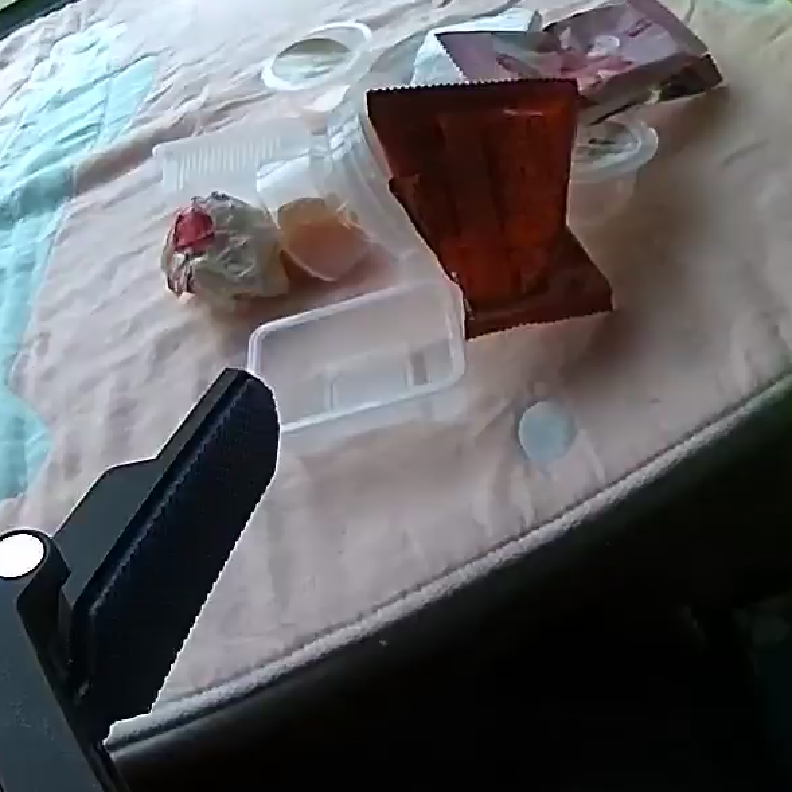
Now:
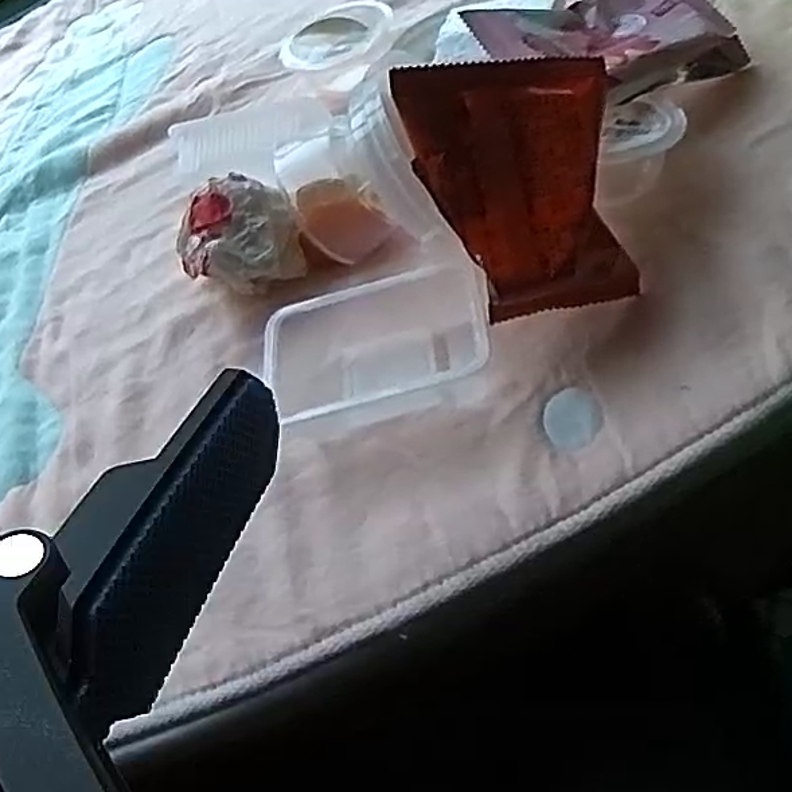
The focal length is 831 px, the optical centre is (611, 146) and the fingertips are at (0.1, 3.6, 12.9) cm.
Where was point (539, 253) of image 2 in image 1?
[513, 271]
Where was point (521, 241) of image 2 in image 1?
[495, 258]
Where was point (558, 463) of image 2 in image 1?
[533, 474]
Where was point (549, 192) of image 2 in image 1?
[521, 212]
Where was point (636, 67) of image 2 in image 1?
[609, 88]
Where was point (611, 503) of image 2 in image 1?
[583, 512]
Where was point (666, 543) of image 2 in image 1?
[639, 552]
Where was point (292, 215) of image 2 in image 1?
[274, 233]
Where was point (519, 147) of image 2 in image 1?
[492, 167]
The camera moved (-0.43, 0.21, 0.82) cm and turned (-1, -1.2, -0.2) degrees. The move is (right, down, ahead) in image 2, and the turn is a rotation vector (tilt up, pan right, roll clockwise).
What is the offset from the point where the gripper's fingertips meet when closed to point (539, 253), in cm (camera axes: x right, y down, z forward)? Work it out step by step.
Match in image 1: (513, 271)
Lens distortion: small
With the camera's turn undone = (513, 271) rotated by (1, 1.2, 0.2) degrees = (530, 256)
Shift in x = 530 − 539 = -9 px, too small to triangulate
Depth ≈ 28.8 cm
Right of the camera = (x − centre x) × depth ÷ focal length = (539 − 611) × 28.8 ÷ 831 = -2.5 cm
Down from the camera = (y − centre y) × depth ÷ focal length = (253 − 146) × 28.8 ÷ 831 = 3.7 cm
Offset = (right, down, depth) − fingertips = (-2.5, 3.7, 28.8) − (0.1, 3.6, 12.9) = (-2.6, 0.1, 15.9) cm
Between the fingers? no
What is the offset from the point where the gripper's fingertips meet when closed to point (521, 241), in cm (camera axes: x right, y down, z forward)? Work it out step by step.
Match in image 1: (495, 258)
Lens distortion: small
With the camera's turn undone = (495, 258) rotated by (1, 1.2, 0.2) degrees = (513, 243)
Shift in x = 513 − 521 = -8 px, too small to triangulate
Depth ≈ 28.8 cm
Right of the camera = (x − centre x) × depth ÷ focal length = (521 − 611) × 28.8 ÷ 831 = -3.1 cm
Down from the camera = (y − centre y) × depth ÷ focal length = (241 − 146) × 28.8 ÷ 831 = 3.3 cm
Offset = (right, down, depth) − fingertips = (-3.1, 3.3, 28.8) − (0.1, 3.6, 12.9) = (-3.2, -0.3, 15.9) cm
Between the fingers? no
